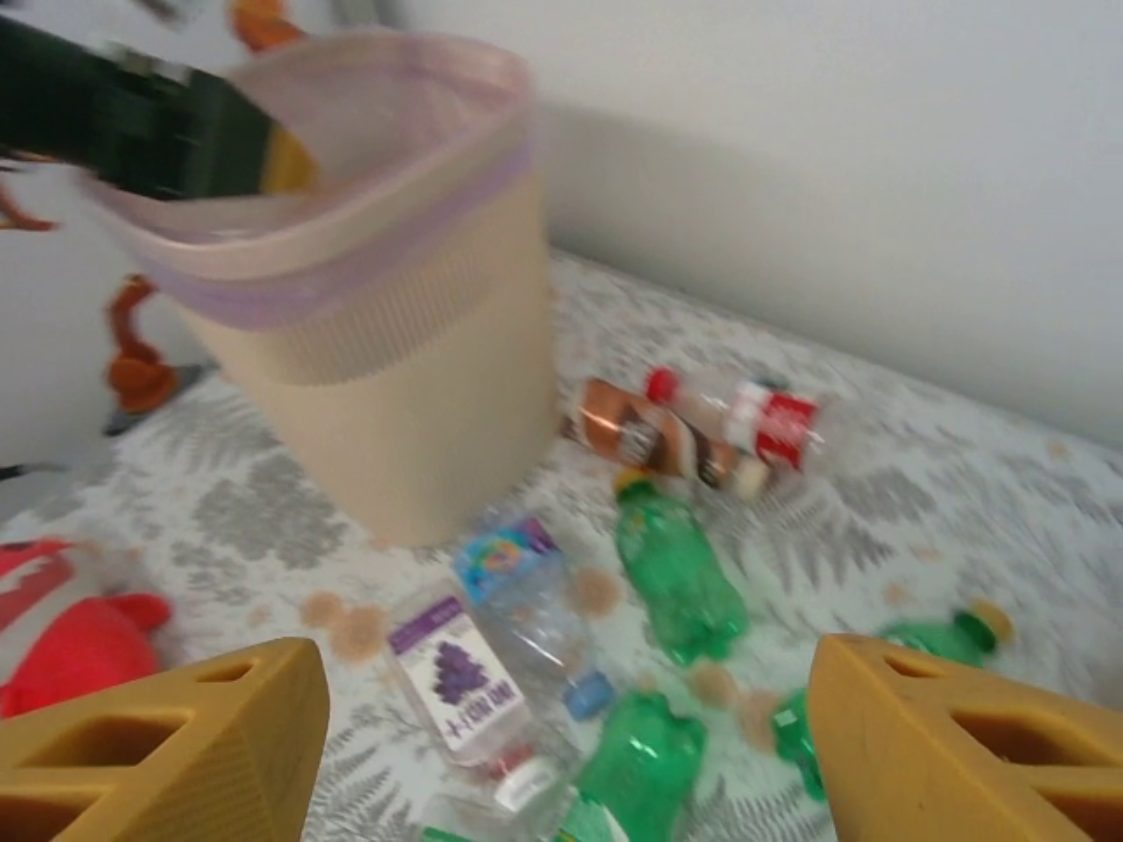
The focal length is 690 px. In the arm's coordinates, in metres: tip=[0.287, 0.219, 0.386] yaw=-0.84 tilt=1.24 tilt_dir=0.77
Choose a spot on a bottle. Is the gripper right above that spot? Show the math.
Bottle: at (695, 609)
Spot straight below the gripper: below the picture
Error right in the picture ≈ 0.044 m
Error up in the picture ≈ 0.175 m
Picture right, in the arm's axes = (cos(yaw), sin(yaw)) = (cos(-0.84), sin(-0.84)) = (0.667, -0.745)
Picture up, in the arm's axes = (-sin(yaw), cos(yaw)) = (0.745, 0.667)
Move = error right * picture right + error up * picture up = 0.044 * (0.667, -0.745) + 0.175 * (0.745, 0.667) = (0.160, 0.084) m
Goal = tip + move = (0.287, 0.219) + (0.160, 0.084) = (0.447, 0.303) m
Distance to move = sqrt(0.160^2 + 0.084^2) = 0.181 m
Lined up (within 0.02 m)? 0.181 >= 0.02, so no
